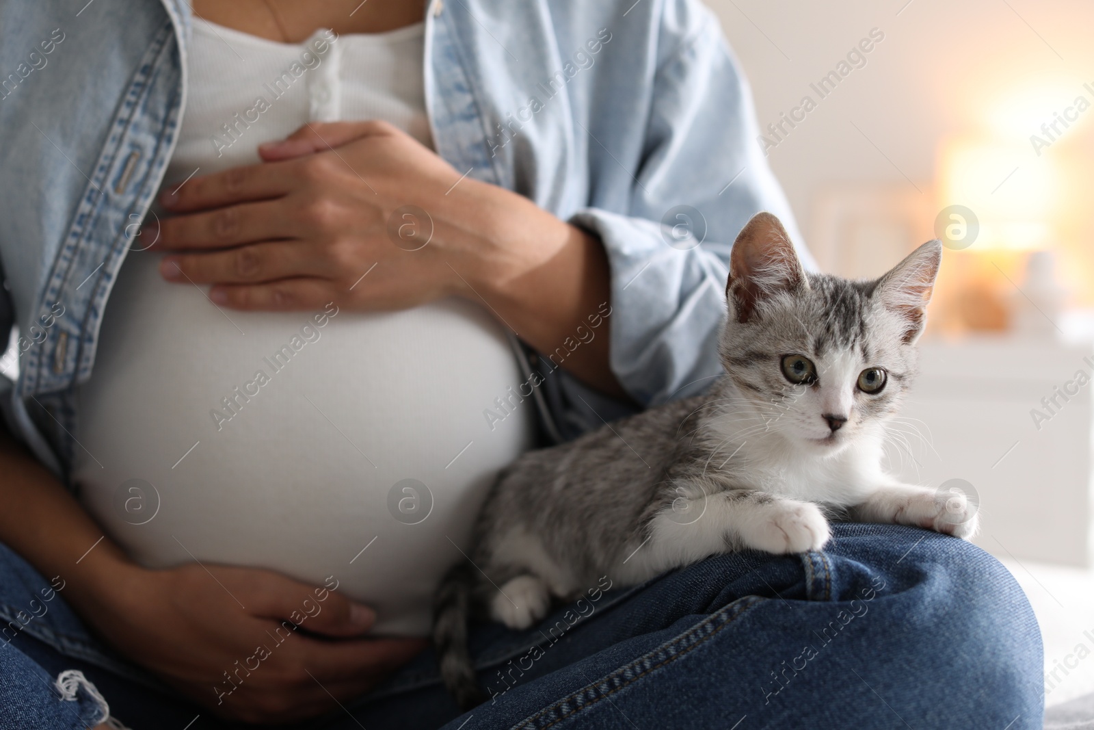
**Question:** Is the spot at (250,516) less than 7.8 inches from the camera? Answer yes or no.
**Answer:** no

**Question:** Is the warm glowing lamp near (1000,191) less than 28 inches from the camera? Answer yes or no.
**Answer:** no

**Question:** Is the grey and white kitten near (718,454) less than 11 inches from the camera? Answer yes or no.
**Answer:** no

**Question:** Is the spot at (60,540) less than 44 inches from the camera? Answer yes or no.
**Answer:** yes

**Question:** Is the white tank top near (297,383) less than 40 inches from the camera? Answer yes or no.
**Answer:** yes

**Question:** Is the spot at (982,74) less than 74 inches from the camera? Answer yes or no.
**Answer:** yes

